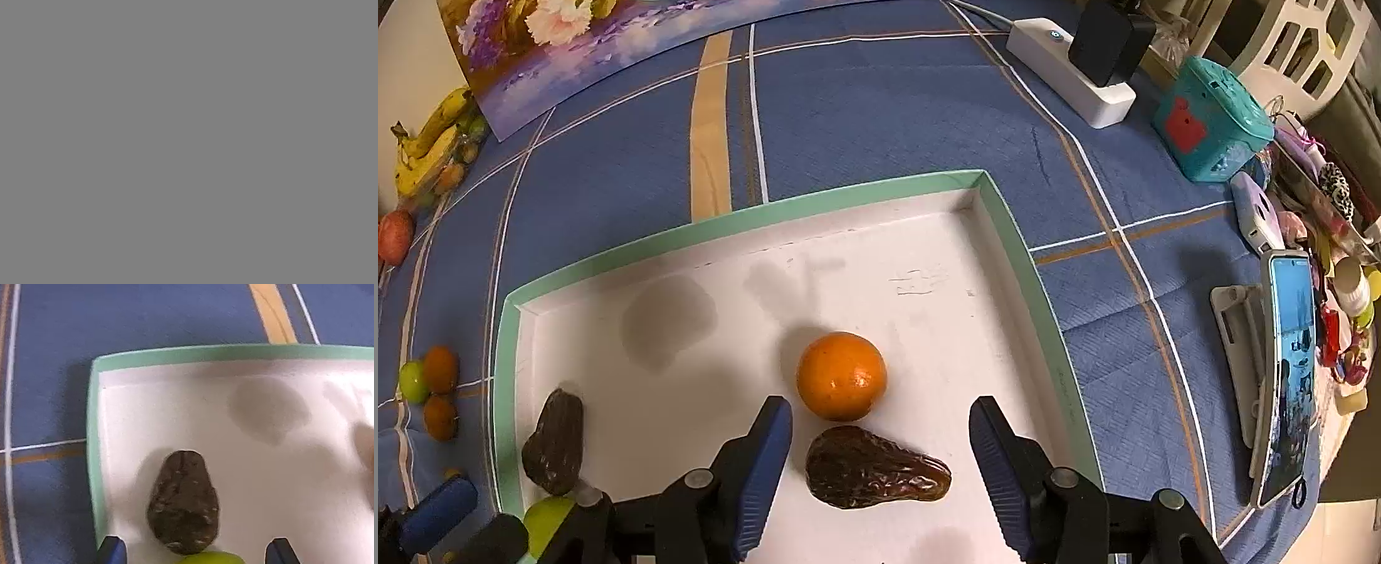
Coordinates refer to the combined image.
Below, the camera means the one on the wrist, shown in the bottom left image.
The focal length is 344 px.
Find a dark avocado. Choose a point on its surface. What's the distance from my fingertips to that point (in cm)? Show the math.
Where the fingertips would meet: at (191, 542), depth ≈ 13.1 cm
Dark avocado: at (184, 502), depth ≈ 16.2 cm
Forward = object depth − fingertip depth = 16.2 − 13.1 = 3.1 cm
Right of the fingertips ≈ -0.3 cm
Down from the fingertips ≈ -1.1 cm
Straight-line distance = √(forward² + right² + down²) = √(3.1² + (-0.3)² + (-1.1)²) = 3.3 cm
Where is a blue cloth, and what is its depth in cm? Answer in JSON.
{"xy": [131, 284], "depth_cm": 24.6}
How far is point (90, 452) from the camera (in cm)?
16.6
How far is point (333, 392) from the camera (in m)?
0.240
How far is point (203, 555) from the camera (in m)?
0.159
